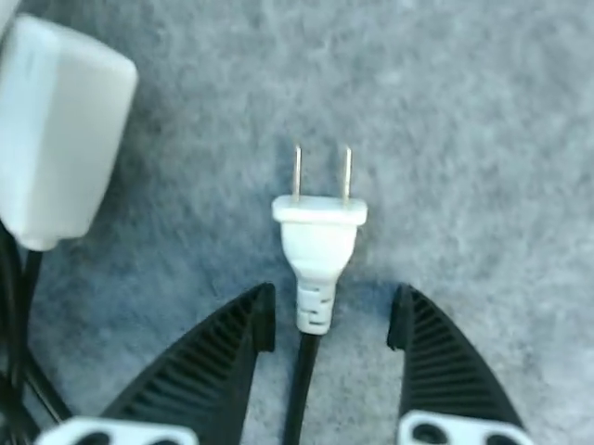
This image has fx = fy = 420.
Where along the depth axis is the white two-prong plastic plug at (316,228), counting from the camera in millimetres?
120 mm
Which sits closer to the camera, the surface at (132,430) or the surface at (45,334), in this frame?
the surface at (132,430)
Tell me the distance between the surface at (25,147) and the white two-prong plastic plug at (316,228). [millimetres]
76 mm
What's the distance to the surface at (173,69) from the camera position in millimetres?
123 mm
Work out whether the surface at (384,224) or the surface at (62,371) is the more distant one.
the surface at (62,371)
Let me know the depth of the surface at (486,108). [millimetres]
114 mm
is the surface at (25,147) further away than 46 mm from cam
yes
